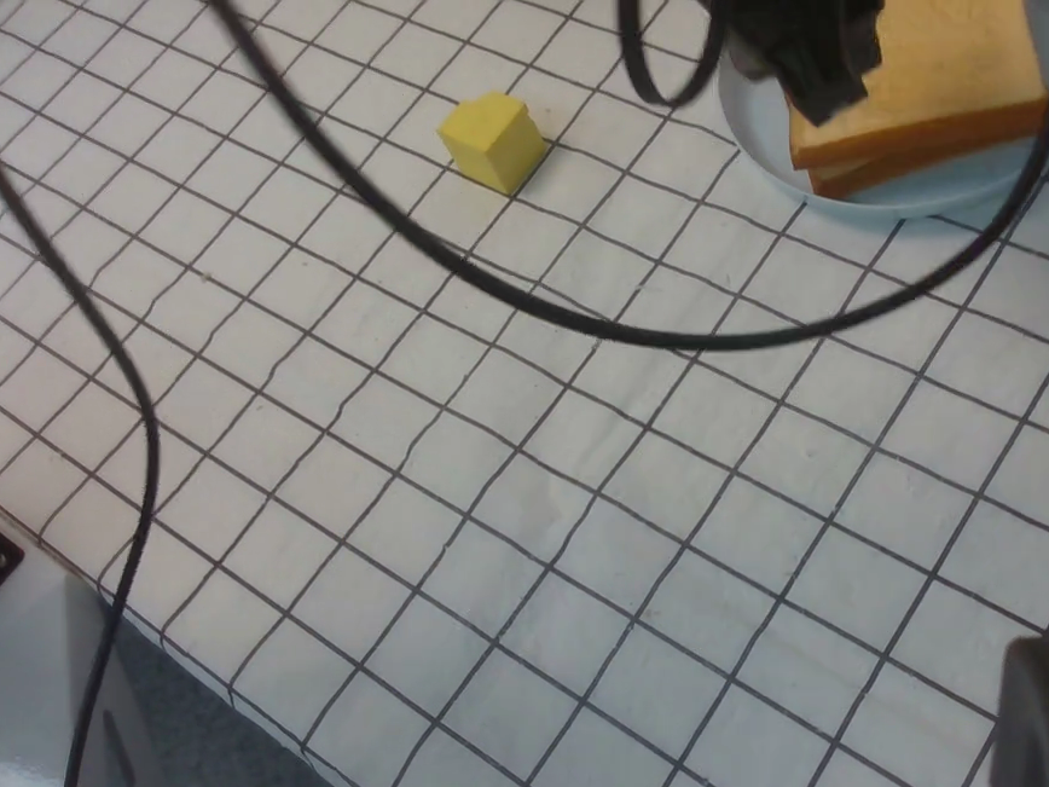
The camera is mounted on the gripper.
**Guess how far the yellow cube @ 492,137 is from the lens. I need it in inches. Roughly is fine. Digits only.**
22

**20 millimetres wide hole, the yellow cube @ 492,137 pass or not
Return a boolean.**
false

